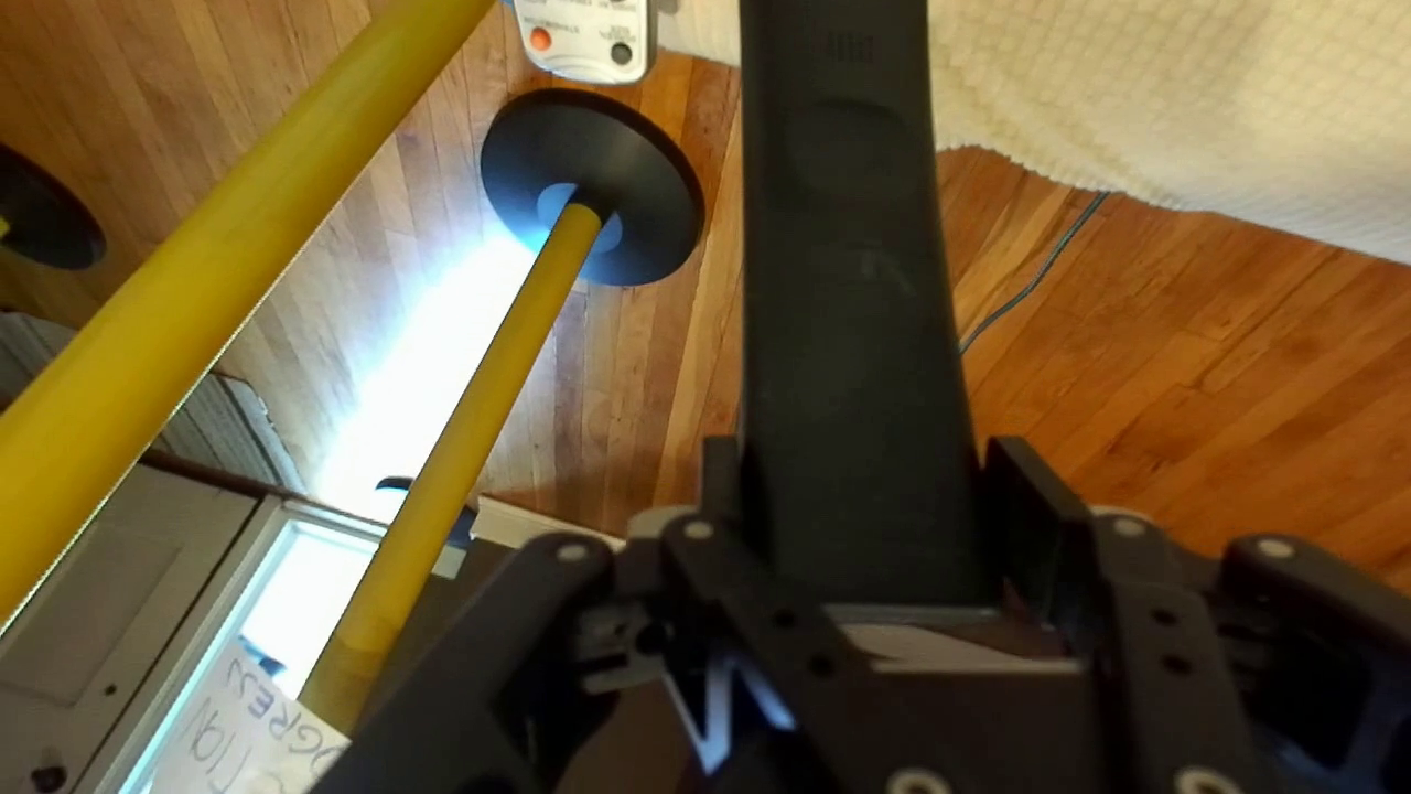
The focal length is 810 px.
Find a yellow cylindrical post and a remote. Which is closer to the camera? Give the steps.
Yellow cylindrical post: pixel (95, 406), depth ≈ 42.3 cm
Remote: pixel (590, 36), depth ≈ 26.6 cm
Comparison: 26.6 < 42.3
Closer to the camera: remote
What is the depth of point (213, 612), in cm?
258.3
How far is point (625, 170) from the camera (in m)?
1.150
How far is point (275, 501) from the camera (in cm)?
276.7
